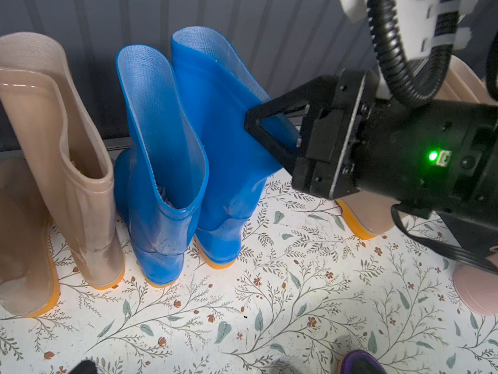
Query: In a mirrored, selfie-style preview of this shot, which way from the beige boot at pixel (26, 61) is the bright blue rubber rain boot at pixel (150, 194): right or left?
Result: left
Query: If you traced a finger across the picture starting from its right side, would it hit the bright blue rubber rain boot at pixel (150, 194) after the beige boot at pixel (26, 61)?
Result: no
